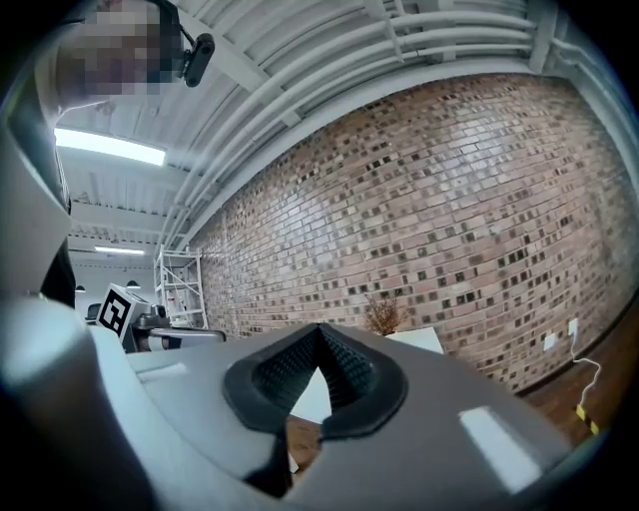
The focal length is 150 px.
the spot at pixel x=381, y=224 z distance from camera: 83 cm
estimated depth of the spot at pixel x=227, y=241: 165 cm
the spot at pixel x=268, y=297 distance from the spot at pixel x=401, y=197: 124 cm
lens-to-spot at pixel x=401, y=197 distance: 78 cm
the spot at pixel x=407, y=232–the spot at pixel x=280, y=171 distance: 118 cm
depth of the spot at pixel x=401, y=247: 77 cm
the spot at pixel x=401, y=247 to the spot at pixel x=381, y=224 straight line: 17 cm
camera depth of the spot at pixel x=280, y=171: 128 cm
